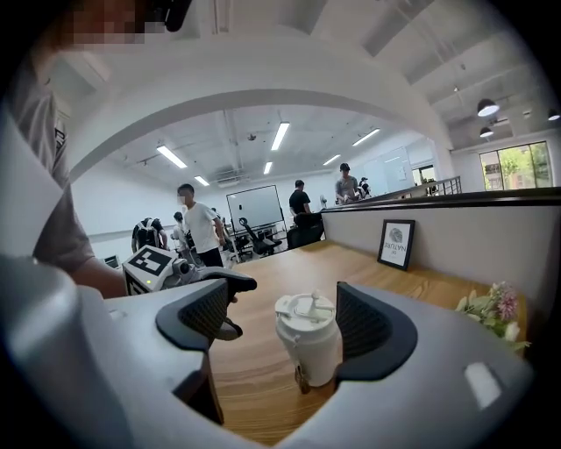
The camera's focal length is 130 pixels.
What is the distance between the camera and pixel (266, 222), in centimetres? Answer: Depth: 312.7 cm.
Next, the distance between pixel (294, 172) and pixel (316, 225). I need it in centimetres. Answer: Close to 505.6 cm.
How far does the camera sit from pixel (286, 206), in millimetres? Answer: 5704 mm.
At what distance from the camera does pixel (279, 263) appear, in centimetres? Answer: Estimated at 84.7 cm.
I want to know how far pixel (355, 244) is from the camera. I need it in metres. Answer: Somewhere near 0.775 m.
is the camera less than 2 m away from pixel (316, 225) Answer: yep
